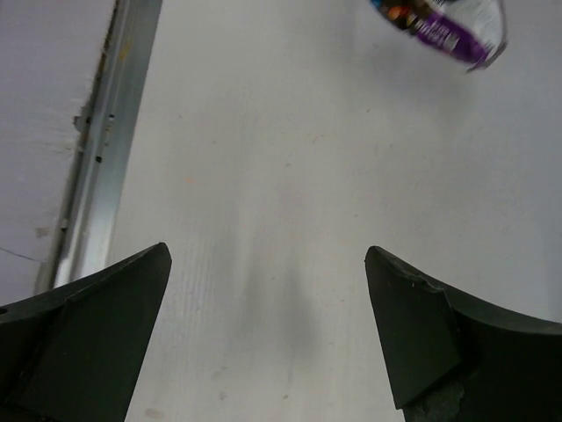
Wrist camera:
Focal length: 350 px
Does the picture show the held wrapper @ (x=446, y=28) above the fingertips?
yes
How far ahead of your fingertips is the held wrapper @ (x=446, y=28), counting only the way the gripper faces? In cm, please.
16.3 cm
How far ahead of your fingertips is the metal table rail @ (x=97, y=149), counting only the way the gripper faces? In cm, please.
14.6 cm
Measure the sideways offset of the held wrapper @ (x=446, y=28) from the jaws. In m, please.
right by 0.117 m
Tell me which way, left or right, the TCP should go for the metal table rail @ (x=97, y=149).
left
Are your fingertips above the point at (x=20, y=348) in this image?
yes
